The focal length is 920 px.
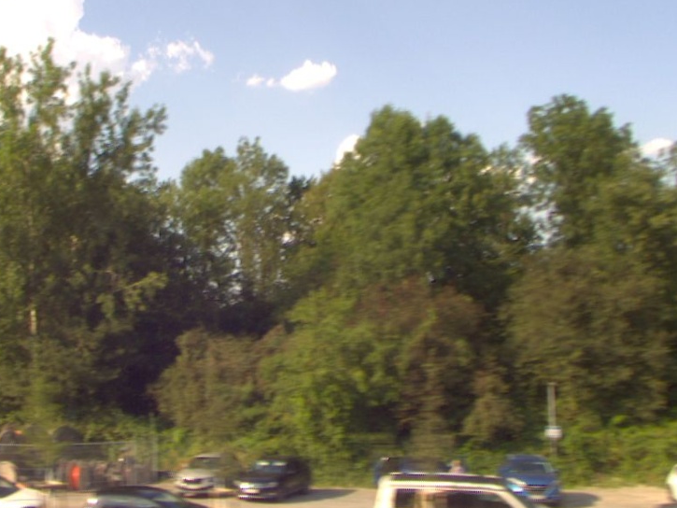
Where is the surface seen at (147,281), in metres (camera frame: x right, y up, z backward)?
(-10.50, -1.40, -49.59)

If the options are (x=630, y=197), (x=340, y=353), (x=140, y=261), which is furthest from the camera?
(x=140, y=261)

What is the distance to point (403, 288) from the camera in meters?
47.2

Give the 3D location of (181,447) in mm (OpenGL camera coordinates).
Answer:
(-7399, -8742, -42149)

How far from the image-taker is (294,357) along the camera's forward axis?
40145 millimetres

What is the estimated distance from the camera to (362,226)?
49.9 m

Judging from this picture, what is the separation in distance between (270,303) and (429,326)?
17850 mm

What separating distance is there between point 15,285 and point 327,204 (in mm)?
23379

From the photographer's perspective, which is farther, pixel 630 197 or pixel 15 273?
pixel 630 197

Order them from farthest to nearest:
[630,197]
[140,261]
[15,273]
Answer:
[140,261], [630,197], [15,273]

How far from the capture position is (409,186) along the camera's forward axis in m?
48.8

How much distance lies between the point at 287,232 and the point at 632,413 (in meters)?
27.0

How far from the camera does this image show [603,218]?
54011 mm

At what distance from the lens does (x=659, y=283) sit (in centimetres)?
4642

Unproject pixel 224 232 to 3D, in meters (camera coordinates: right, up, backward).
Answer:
(-8.61, 1.51, -69.03)

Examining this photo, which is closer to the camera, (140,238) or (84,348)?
(84,348)

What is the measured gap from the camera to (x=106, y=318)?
146ft

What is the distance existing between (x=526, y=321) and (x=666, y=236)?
23.2ft

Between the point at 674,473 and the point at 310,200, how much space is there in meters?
30.4

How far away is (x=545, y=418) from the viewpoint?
4185 cm

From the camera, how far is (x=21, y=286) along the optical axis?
42.3m

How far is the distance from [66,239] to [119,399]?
931cm

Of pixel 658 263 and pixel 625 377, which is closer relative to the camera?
pixel 625 377
